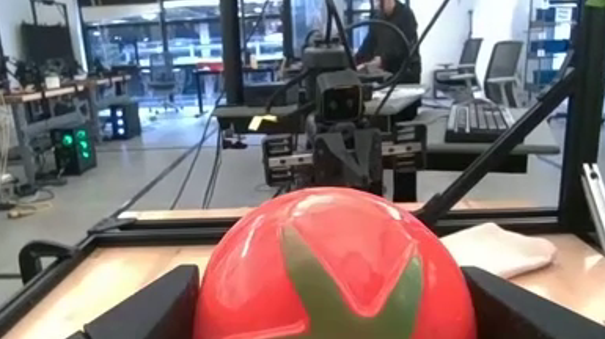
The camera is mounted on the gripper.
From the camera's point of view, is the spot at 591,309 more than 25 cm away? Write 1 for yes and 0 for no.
1
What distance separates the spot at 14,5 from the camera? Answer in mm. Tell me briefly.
Looking through the camera, the spot at 14,5 is about 4921 mm away.
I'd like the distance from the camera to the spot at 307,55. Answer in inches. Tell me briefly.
The camera is separated from the spot at 307,55 by 23.9 in.
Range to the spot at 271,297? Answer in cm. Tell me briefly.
Relative to the camera, the spot at 271,297 sits at a depth of 9.0 cm.
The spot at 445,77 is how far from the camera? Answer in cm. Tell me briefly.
The distance from the camera to the spot at 445,77 is 520.4 cm.
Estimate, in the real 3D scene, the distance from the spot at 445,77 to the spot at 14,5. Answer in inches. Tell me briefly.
Between the spot at 445,77 and the spot at 14,5, the distance is 167.9 in.
